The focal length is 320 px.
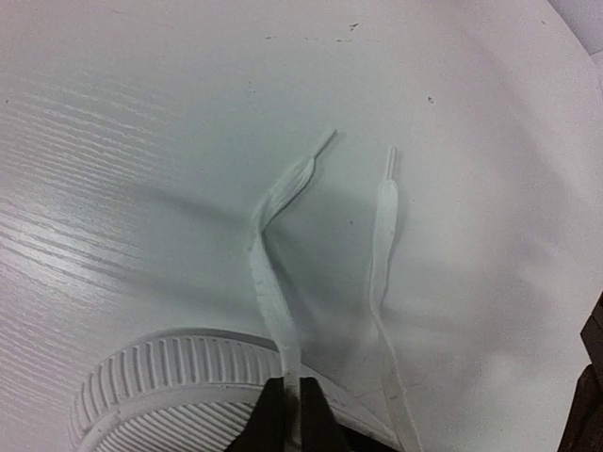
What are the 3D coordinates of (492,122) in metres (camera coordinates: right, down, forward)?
(0.139, -0.073, 0.191)

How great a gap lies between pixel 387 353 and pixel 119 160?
0.152 metres

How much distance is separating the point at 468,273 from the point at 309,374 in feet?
0.360

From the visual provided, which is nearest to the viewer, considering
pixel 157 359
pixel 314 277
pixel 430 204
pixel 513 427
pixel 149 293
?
pixel 157 359

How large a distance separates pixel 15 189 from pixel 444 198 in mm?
211

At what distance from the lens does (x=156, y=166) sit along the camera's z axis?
0.397 feet

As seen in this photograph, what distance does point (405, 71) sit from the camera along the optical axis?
0.548 feet

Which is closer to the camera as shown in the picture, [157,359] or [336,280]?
[157,359]

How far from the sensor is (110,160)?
0.376 ft

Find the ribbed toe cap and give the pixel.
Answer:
(170,377)

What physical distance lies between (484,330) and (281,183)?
15.7 cm

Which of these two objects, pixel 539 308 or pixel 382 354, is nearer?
pixel 382 354

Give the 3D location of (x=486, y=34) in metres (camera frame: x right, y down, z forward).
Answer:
(0.160, -0.161, 0.205)

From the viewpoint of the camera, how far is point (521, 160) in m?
0.201

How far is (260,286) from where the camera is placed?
0.131 metres

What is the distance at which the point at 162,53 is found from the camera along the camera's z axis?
0.405 feet

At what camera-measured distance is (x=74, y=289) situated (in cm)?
10.7

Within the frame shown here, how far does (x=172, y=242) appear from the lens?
12.1cm
